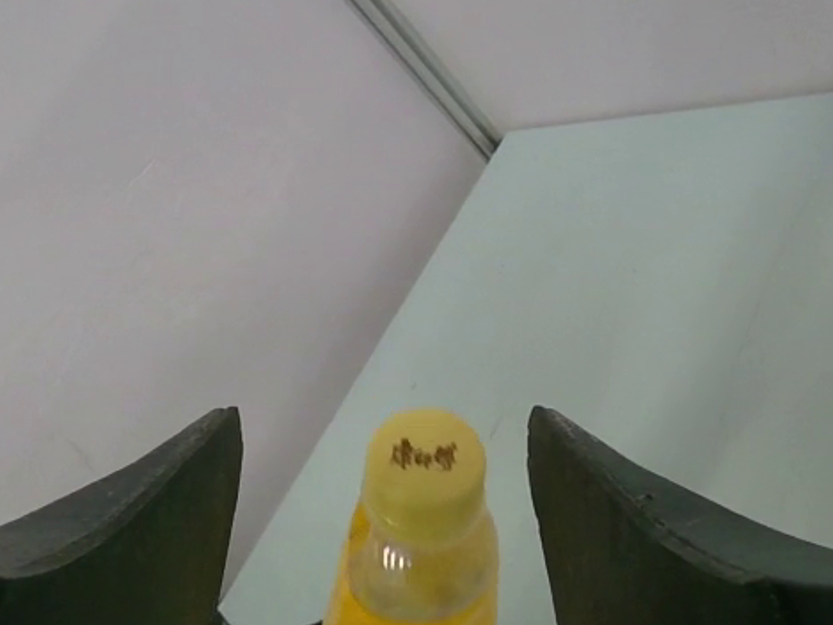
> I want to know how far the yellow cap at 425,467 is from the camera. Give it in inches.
approximately 6.5 inches
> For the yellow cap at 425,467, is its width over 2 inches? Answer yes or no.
no
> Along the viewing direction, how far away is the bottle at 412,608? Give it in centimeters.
approximately 19.0 centimeters
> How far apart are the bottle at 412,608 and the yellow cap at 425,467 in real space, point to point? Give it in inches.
approximately 1.9 inches
